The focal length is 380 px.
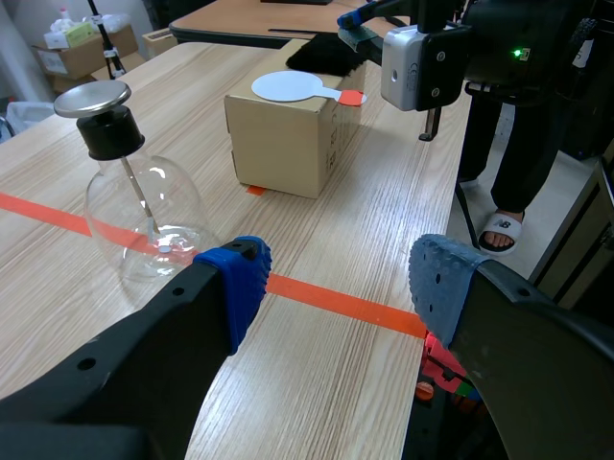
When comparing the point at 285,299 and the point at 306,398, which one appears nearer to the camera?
the point at 306,398

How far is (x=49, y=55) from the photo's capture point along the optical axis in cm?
205.1

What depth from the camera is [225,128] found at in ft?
1.714

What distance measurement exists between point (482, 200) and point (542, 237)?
0.248 m

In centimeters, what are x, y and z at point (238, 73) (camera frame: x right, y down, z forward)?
(-12.4, -28.4, 64.9)

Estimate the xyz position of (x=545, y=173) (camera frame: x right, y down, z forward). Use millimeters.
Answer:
(746, -202, 1186)

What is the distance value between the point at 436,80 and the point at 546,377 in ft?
0.614

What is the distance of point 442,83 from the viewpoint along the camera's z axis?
223 millimetres

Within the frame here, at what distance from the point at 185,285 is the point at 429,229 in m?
0.309

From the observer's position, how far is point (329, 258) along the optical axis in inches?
13.75

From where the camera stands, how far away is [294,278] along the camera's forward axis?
33.4 centimetres

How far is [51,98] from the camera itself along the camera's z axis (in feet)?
7.574

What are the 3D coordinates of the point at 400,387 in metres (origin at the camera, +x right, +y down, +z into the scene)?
(0.063, 0.105, 0.263)

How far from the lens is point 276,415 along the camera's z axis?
0.829ft

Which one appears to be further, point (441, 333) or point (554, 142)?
point (554, 142)

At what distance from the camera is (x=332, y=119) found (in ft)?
1.239

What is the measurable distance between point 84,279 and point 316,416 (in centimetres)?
24.1

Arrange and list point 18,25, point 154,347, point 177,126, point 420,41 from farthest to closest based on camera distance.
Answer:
point 18,25 → point 177,126 → point 420,41 → point 154,347

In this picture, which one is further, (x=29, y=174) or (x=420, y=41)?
(x=29, y=174)

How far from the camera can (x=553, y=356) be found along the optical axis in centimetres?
7.8

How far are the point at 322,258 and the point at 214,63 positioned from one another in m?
0.510

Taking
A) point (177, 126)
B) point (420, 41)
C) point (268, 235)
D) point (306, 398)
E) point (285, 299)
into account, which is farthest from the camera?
point (177, 126)

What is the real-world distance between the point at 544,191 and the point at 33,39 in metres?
2.714
